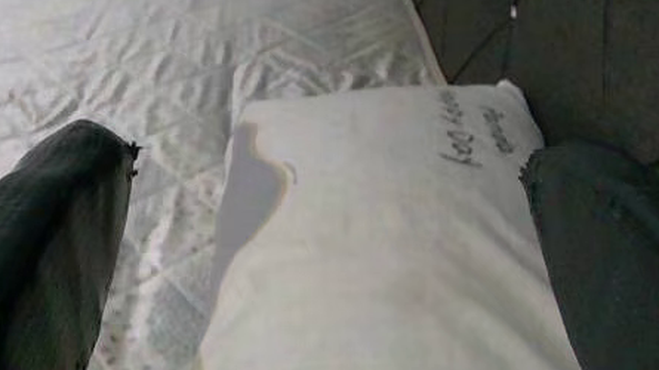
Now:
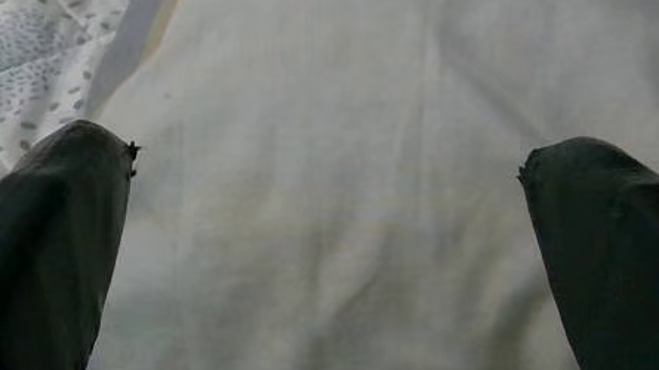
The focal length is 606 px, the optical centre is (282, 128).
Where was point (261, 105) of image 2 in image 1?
out of view
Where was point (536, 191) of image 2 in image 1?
on the gripper
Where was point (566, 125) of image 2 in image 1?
out of view
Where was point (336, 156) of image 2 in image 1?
out of view
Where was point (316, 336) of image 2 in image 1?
out of view
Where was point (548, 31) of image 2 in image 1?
out of view
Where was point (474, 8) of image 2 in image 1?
out of view
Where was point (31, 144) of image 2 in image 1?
out of view
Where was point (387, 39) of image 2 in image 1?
out of view
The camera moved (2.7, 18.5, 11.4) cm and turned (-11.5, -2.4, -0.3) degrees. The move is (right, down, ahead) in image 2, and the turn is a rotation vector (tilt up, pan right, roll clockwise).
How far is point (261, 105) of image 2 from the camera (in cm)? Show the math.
Same point in image 1: out of view, so can't triangulate
Depth by eye ≈ 18.3 cm
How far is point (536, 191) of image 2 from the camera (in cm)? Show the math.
Same point in image 1: it moves with the camera, so can't triangulate
Depth by eye ≈ 10.1 cm
